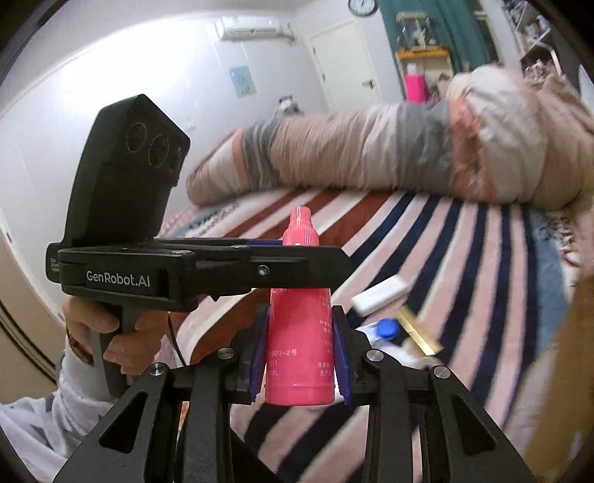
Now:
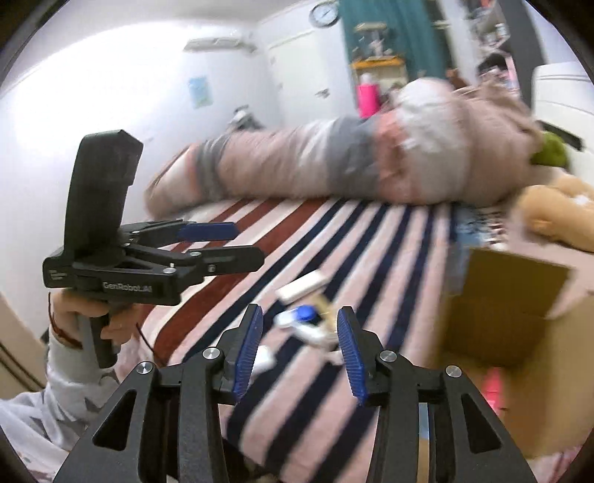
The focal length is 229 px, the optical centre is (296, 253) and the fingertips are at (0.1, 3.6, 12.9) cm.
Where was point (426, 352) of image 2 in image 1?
[517, 378]
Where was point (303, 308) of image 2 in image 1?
[384, 323]
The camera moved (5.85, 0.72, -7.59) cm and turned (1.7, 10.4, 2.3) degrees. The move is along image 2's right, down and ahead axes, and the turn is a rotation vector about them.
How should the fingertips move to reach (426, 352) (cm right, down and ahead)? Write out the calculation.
In image 1: (517, 378)
Lens distortion: too large to triangulate
Estimated depth ≈ 25.8 cm
Right of the camera ≈ 17.9 cm
Down from the camera ≈ 13.6 cm
Offset = (right, down, depth) − fingertips = (17.9, 13.6, 25.8) − (0.1, 3.6, 12.9) = (17.8, 10.0, 12.9) cm
Would the fingertips close on that exact spot? no
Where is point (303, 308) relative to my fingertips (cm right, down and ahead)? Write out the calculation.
In image 1: (384, 323)
Lens distortion: too large to triangulate
Estimated depth ≈ 36.4 cm
Right of the camera ≈ 1.0 cm
Down from the camera ≈ 9.0 cm
Offset = (right, down, depth) − fingertips = (1.0, 9.0, 36.4) − (0.1, 3.6, 12.9) = (0.9, 5.4, 23.5) cm
Would the fingertips close on that exact spot? no
